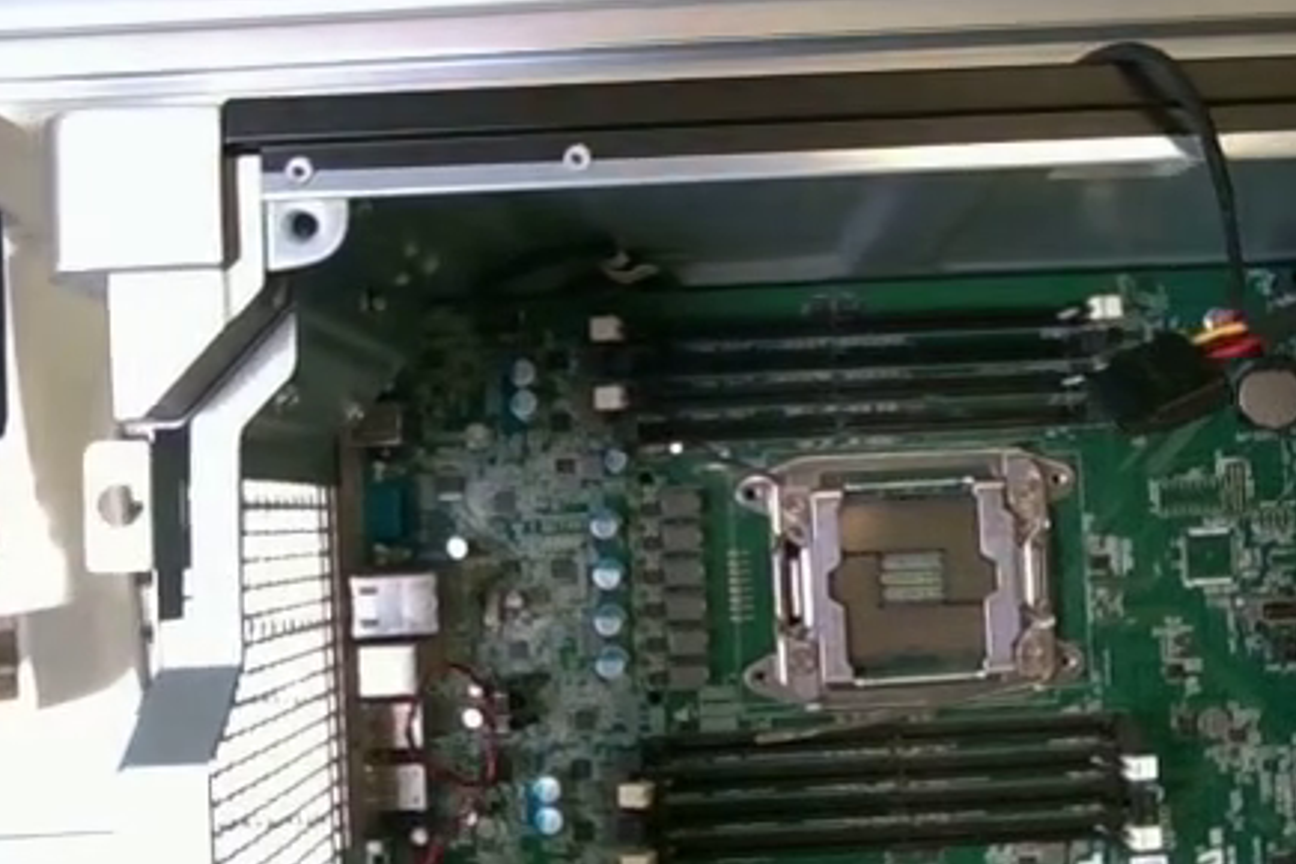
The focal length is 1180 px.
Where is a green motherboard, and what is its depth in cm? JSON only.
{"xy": [1142, 811], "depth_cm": 34.3}
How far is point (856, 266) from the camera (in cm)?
35.5
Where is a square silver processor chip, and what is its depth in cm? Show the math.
Position in the image: (913, 585)
Endpoints: (773, 585), (1050, 573)
Apparent size = √((1050 - 773)² + (585 - 573)²) = 277 px
True size ≈ 8.4 cm
Distance = focal length · true size / apparent size = 1180 · 8.4 / 277 = 35.8 cm
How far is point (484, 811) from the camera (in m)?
0.356
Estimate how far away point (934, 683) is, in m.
0.357
